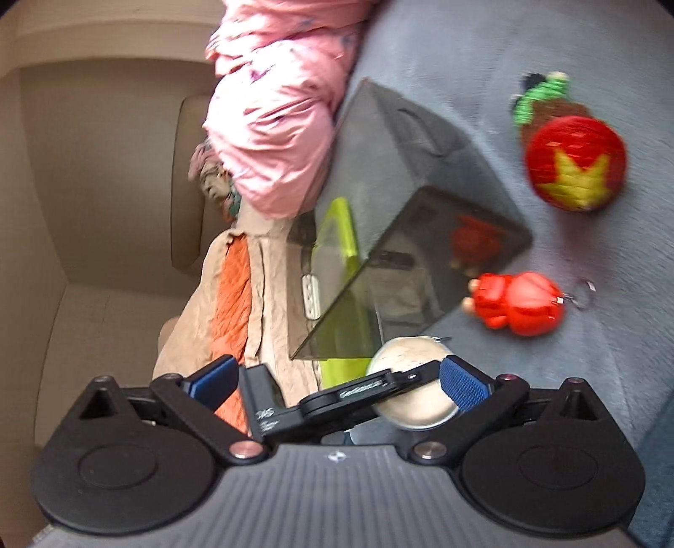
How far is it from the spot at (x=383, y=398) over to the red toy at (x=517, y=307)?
Roughly 0.123 m.
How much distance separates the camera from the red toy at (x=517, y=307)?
Roughly 0.206 m.
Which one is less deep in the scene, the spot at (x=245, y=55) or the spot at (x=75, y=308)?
The spot at (x=245, y=55).
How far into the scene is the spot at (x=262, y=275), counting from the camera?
Roughly 1.045 m.
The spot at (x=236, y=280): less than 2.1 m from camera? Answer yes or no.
Yes.
